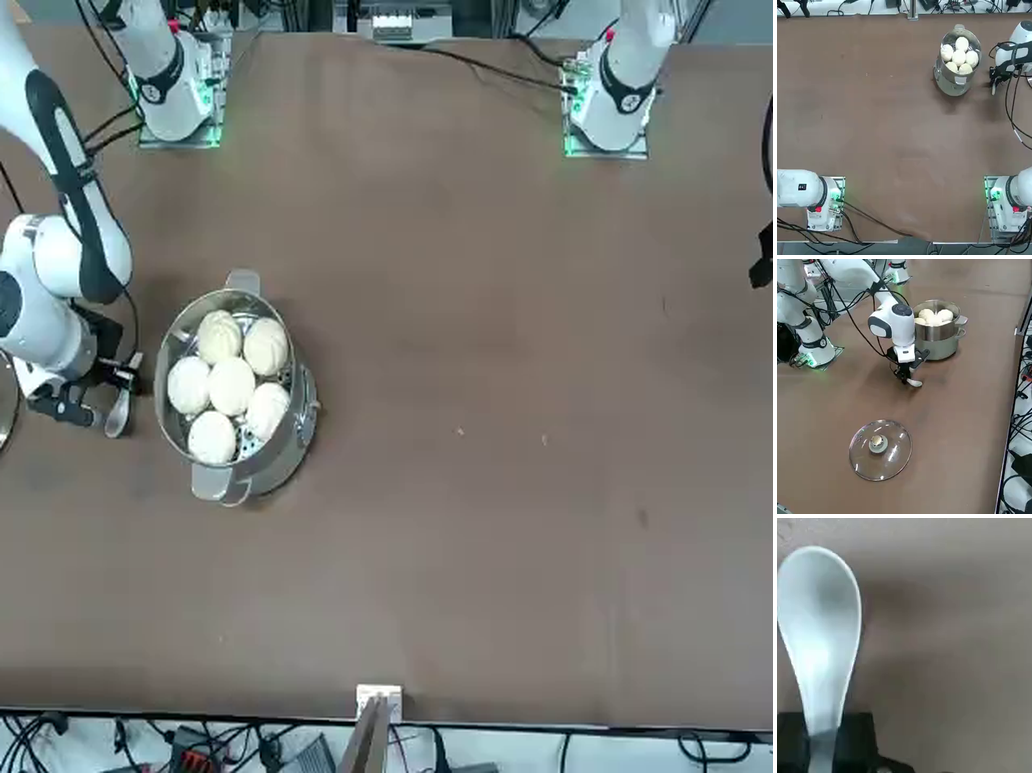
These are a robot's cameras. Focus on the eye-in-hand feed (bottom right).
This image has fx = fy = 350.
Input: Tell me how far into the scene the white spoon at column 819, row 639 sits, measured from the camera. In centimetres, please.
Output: approximately 14.2 cm
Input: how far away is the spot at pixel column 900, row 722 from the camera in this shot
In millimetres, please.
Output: approximately 172 mm
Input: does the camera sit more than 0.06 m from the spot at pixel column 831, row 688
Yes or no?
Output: yes
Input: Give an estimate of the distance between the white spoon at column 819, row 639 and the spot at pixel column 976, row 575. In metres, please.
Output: approximately 0.075 m
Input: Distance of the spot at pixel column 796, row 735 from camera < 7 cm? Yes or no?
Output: no
